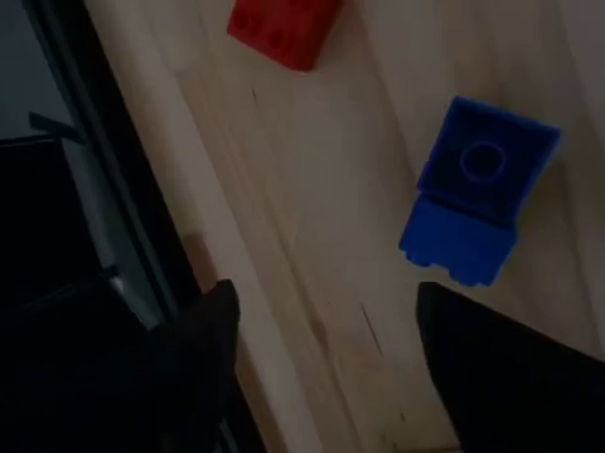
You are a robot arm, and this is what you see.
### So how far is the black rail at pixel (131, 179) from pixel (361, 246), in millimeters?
126 millimeters

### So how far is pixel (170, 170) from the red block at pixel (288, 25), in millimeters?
104 millimeters

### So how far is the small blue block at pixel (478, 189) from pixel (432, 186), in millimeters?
14 millimeters

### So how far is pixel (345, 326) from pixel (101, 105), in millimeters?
167 millimeters

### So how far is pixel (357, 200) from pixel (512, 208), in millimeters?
64 millimeters

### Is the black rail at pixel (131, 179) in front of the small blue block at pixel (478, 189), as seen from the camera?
nope

